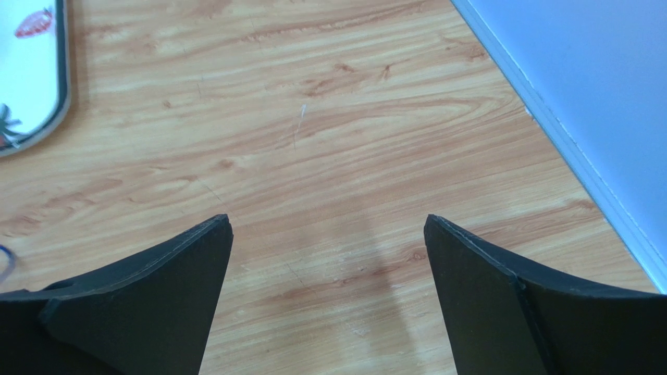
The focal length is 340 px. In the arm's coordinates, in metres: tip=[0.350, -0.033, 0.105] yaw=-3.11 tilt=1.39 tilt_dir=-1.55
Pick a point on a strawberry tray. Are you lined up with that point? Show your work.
Strawberry tray: pixel (33, 19)
Spot straight below the gripper: (328, 275)
Offset right in the picture: about -0.286 m
Offset up in the picture: about 0.243 m
Picture right, in the arm's axes = (cos(yaw), sin(yaw)) = (cos(-3.11), sin(-3.11)) = (-1.000, -0.032)
Picture up, in the arm's axes = (-sin(yaw), cos(yaw)) = (0.032, -1.000)
Move = offset right * picture right + offset up * picture up = -0.286 * (-1.000, -0.032) + 0.243 * (0.032, -1.000) = (0.294, -0.234) m
Target = tip + move = (0.350, -0.033) + (0.294, -0.234) = (0.644, -0.267) m
Distance to move = sqrt(0.294^2 + (-0.234)^2) = 0.376 m
Lined up (within 0.02 m)? 0.376 >= 0.02, so no
